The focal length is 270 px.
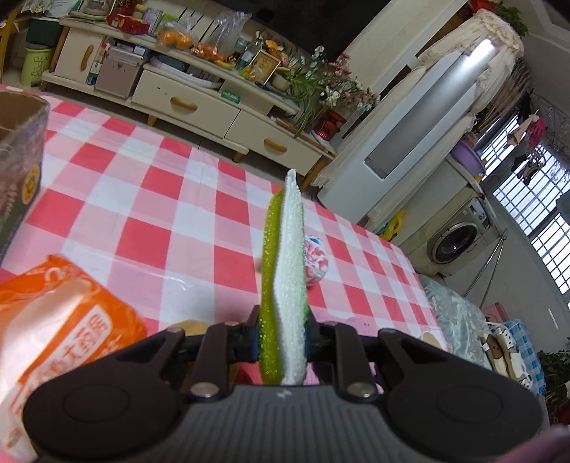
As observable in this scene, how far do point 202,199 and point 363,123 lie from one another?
4.123 ft

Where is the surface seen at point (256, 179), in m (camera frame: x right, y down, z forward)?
(-0.046, -0.122, 0.442)

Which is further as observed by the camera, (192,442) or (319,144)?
(319,144)

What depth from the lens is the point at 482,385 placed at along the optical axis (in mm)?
49

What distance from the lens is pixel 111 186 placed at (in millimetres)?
244

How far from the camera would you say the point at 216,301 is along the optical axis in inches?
9.47

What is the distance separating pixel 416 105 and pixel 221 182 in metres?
1.245

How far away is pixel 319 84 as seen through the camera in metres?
1.178

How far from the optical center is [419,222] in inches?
66.06

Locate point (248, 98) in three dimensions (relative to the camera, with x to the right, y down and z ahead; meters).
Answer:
(-0.166, -0.726, 1.107)

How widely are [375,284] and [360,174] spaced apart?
105.9cm

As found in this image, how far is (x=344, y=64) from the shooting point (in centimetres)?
118.2

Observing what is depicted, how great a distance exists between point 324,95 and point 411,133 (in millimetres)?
494

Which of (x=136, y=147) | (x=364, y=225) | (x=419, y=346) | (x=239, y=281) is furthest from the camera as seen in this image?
(x=364, y=225)

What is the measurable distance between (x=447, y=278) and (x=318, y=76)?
6.707 ft

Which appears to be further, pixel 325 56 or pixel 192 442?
pixel 325 56

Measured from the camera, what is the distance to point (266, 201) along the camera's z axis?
41.1 cm

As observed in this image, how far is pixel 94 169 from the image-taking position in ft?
0.790

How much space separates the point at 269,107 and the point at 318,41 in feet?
1.571

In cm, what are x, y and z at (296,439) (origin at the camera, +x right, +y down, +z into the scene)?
(0.3, 4.0, 4.7)

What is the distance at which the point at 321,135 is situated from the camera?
1.454 meters

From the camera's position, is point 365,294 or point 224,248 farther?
point 365,294

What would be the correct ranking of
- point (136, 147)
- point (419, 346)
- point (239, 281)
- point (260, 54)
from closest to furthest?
point (419, 346) → point (239, 281) → point (136, 147) → point (260, 54)
